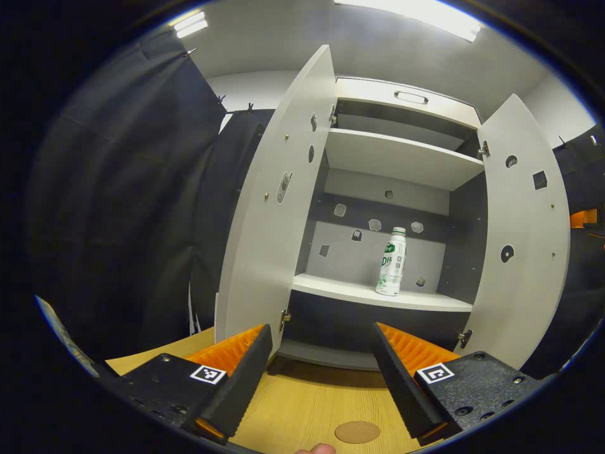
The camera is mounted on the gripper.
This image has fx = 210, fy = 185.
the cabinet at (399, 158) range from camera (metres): 0.546
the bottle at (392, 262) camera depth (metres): 0.488
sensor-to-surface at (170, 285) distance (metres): 0.753
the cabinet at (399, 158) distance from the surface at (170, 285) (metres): 1.089
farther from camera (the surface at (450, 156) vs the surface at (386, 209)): surface at (386, 209)
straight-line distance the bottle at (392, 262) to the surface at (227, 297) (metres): 0.434
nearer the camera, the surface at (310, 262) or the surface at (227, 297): surface at (227, 297)
